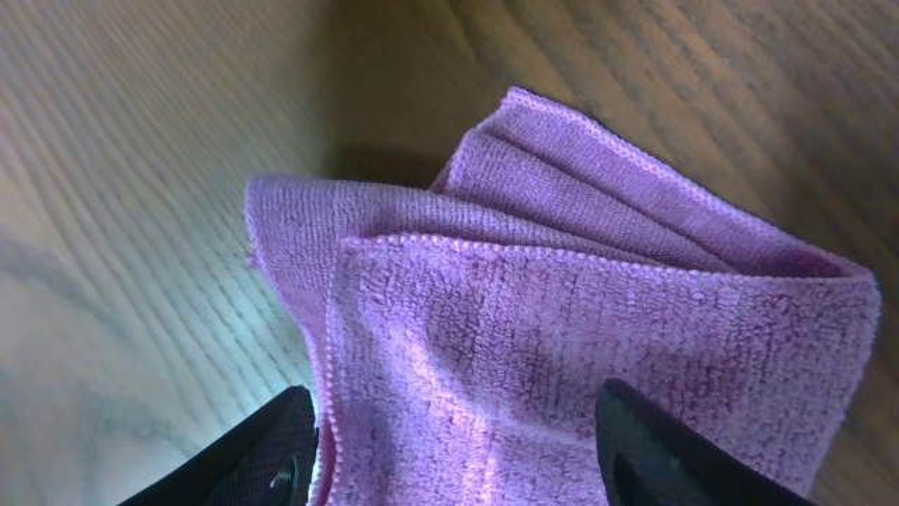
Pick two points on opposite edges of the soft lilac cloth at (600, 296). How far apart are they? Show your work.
True size ≈ 17.5 cm
Edge pixels: (283, 299), (877, 294)
Apparent size = √((877 − 283)² + (299 − 294)²) = 594 px
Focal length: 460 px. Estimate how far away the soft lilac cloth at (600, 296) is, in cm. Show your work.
Distance from the camera = focal length × true size / apparent size = 460 × 17.5 / 594 = 13.6 cm
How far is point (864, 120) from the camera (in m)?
0.153
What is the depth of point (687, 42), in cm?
16.3
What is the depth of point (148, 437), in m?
0.186
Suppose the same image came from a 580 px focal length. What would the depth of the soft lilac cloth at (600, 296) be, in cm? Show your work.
Distance from the camera = focal length × true size / apparent size = 580 × 17.5 / 594 = 17.1 cm
